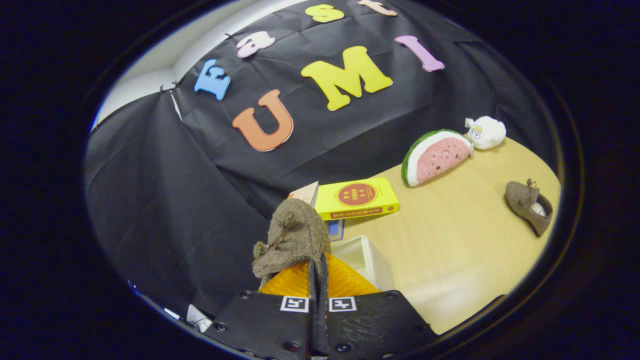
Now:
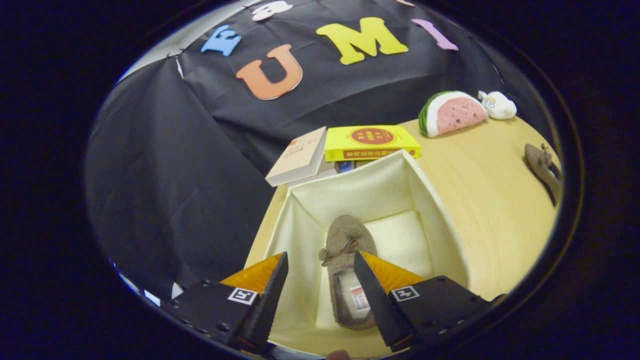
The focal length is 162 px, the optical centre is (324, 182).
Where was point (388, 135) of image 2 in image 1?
[371, 192]
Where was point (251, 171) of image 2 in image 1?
[255, 217]
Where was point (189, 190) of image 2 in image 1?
[201, 232]
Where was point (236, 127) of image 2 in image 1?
[238, 175]
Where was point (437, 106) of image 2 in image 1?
[417, 156]
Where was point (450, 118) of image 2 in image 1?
[429, 167]
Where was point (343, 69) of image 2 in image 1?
[331, 115]
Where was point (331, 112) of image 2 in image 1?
[323, 162]
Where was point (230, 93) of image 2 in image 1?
[229, 142]
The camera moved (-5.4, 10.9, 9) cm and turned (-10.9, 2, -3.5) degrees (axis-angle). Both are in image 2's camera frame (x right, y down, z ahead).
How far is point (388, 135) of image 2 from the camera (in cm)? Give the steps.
In image 1: (371, 192)
Lens distortion: too large to triangulate
Depth by eye ≈ 44.1 cm
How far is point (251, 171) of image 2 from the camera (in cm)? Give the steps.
In image 1: (255, 217)
Lens distortion: too large to triangulate
Depth by eye ≈ 86.8 cm
